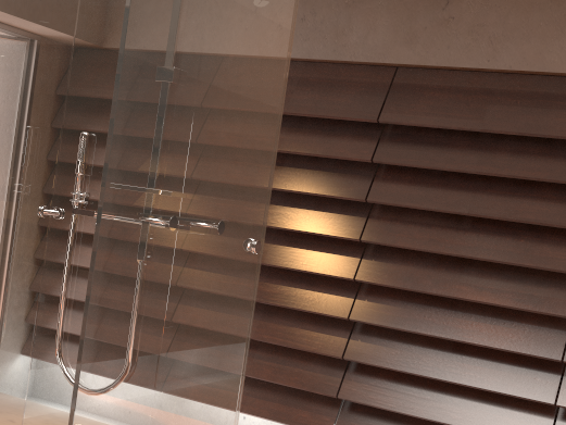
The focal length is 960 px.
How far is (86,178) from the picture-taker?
135 inches

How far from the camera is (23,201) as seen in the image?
337 cm

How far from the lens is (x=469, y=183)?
447 centimetres

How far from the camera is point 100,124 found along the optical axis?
343 cm

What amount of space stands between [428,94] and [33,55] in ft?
6.57

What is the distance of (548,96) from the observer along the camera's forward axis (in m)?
4.37

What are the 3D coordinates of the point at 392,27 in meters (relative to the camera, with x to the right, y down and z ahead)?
(0.52, -0.88, 4.68)

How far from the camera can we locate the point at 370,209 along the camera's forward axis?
185 inches

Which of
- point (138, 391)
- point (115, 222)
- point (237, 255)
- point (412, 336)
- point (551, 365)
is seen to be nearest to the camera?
point (115, 222)

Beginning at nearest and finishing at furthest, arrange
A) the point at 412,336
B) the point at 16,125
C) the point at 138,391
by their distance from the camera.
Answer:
1. the point at 138,391
2. the point at 16,125
3. the point at 412,336

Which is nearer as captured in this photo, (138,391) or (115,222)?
(115,222)

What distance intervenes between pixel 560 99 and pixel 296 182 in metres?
1.28

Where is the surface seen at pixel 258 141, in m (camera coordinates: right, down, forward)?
(-0.08, -0.22, 3.00)

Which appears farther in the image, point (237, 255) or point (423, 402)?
point (423, 402)

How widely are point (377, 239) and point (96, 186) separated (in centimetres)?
162

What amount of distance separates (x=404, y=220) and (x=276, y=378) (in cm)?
100

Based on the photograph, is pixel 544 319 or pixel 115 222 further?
pixel 544 319

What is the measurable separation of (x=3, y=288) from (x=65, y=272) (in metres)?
0.23

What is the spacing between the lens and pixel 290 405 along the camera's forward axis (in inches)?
187

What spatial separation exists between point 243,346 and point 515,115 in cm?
192

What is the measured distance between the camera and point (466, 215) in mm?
4496

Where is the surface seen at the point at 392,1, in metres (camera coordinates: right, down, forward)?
(0.52, -1.01, 4.68)

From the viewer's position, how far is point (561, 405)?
4.17 m
